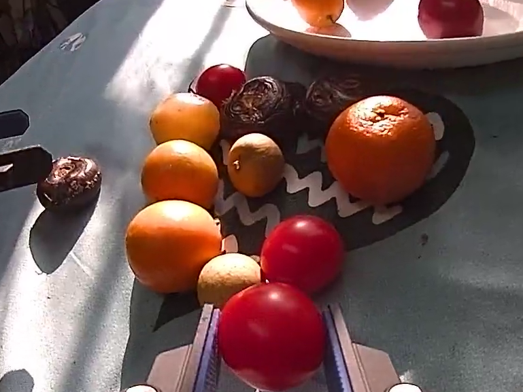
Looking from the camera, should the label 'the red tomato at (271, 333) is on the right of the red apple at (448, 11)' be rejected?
yes
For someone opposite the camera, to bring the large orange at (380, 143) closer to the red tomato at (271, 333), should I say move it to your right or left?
right
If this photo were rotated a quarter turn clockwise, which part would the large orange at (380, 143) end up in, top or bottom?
bottom
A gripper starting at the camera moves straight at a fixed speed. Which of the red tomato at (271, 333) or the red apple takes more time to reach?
the red apple
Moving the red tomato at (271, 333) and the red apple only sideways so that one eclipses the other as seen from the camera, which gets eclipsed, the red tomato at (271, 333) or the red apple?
the red apple
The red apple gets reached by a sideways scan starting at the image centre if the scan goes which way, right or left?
right
